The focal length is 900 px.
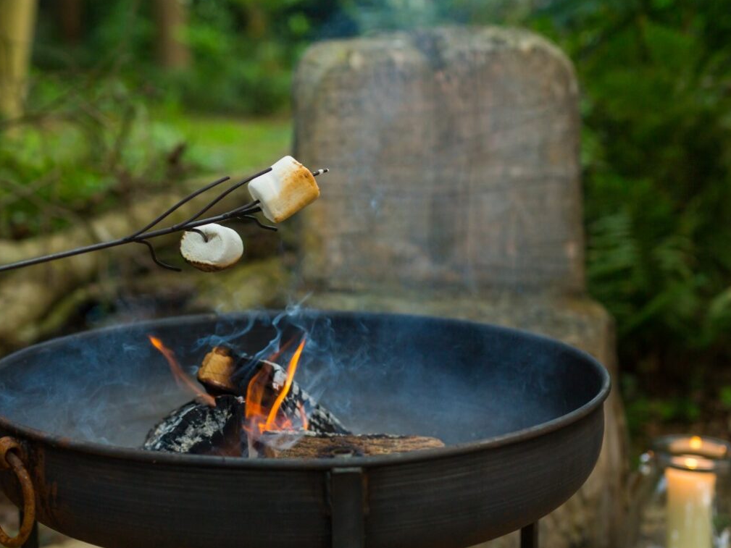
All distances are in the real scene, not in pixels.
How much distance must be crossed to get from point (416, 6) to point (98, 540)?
17.5ft

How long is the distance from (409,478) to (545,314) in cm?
157

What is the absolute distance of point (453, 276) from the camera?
2790mm

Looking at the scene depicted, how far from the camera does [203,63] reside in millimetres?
11606

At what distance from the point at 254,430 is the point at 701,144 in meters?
2.37

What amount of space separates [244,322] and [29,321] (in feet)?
4.97

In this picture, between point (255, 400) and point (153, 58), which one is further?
point (153, 58)

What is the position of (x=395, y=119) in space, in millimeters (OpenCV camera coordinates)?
(95, -484, 2791)

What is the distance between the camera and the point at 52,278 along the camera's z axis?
3.22 meters

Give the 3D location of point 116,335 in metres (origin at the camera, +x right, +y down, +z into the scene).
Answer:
(-0.49, 0.12, 1.76)

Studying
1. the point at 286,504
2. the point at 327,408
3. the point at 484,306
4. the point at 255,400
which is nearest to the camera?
the point at 286,504

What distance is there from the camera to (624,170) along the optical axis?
11.2ft

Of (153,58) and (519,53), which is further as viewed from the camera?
(153,58)

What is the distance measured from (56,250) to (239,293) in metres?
0.68

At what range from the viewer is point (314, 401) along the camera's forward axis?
169 centimetres

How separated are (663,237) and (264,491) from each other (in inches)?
97.7

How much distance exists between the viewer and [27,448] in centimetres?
124

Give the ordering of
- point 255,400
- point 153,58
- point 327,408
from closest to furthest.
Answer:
point 255,400 < point 327,408 < point 153,58

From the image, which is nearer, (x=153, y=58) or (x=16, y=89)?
(x=16, y=89)

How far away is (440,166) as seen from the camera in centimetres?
280

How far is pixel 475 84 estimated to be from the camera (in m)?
2.78

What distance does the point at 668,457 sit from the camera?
2192 millimetres

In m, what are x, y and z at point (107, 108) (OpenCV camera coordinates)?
(-1.25, -0.80, 4.28)
